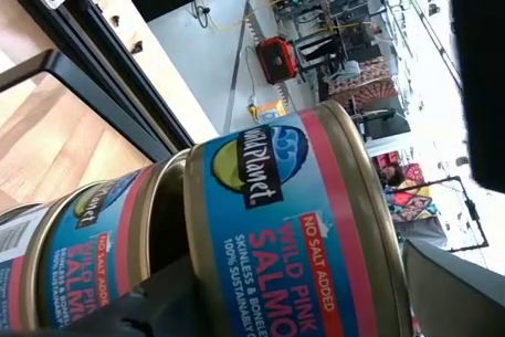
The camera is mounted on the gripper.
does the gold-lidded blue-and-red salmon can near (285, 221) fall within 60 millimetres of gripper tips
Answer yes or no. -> Yes
